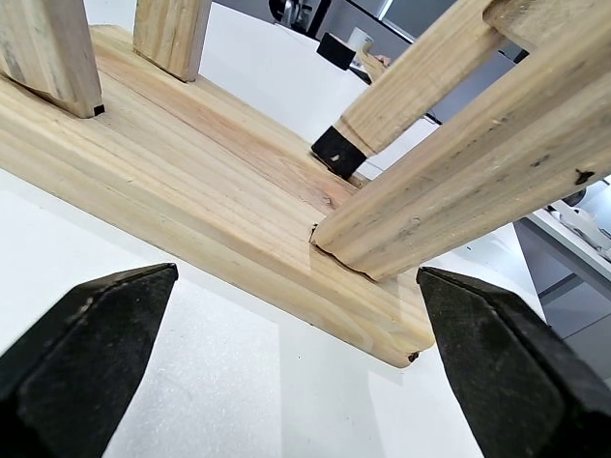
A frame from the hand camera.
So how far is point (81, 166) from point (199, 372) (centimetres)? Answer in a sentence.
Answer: Point (199, 372) lies at a distance from point (81, 166) of about 9.2 cm.
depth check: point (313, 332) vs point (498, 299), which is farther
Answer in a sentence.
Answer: Depth comparison of point (313, 332) and point (498, 299): the farther is point (313, 332).
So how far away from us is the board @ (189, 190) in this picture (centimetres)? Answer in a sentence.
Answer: In camera coordinates, the board @ (189, 190) has a depth of 12.8 cm.
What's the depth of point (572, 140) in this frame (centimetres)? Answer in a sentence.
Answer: The distance from the camera to point (572, 140) is 9.4 cm.
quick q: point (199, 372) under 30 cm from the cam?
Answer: yes
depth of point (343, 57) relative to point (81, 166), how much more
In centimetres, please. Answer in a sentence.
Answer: The front-to-back separation from point (81, 166) back to point (343, 57) is 68.4 cm.
